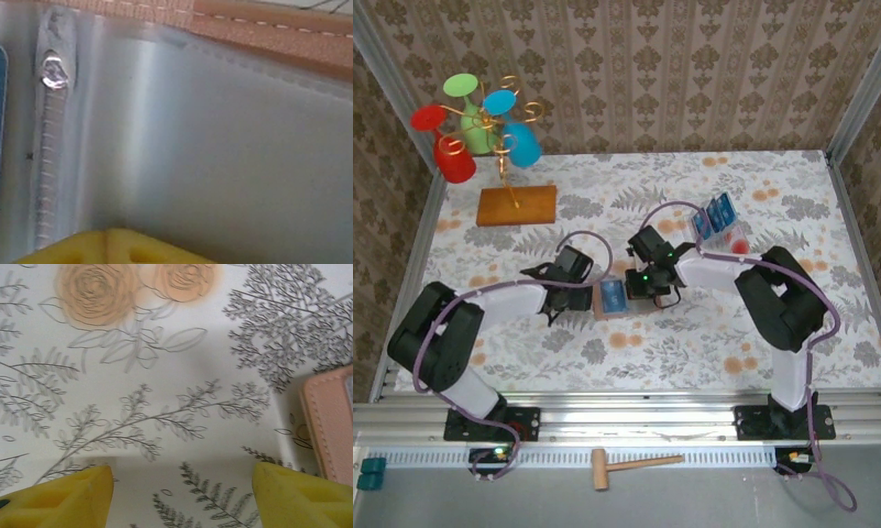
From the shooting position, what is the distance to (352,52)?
3.16 inches

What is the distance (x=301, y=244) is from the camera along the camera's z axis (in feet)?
0.305

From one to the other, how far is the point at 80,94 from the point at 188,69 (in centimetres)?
1.9

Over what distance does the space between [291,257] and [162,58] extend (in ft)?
0.127

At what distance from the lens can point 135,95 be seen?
0.092m

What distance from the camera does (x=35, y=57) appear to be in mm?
92

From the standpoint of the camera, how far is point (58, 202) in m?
0.100

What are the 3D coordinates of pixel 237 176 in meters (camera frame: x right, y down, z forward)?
(0.010, 0.007, 0.092)

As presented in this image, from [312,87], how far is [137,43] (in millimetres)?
28

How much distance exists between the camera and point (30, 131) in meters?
0.096

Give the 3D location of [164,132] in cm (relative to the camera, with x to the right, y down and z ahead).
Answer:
(-0.2, 0.0, 9.2)

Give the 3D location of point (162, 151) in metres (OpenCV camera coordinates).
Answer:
(-0.003, 0.003, 0.094)

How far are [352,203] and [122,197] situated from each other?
1.48 inches

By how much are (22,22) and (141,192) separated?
3.6 cm

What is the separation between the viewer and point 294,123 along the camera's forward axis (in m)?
0.086

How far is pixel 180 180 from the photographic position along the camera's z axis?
0.310ft

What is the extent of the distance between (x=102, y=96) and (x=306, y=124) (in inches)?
1.30

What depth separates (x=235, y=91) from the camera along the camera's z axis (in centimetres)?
8.7
